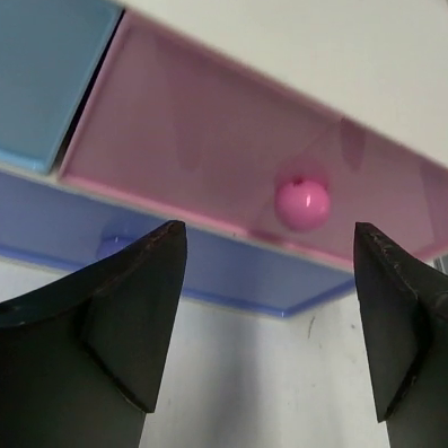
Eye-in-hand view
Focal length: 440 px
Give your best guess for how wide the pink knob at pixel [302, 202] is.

2.0cm

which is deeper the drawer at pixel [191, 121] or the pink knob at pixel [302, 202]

The pink knob

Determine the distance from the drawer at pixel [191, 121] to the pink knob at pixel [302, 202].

5.1cm

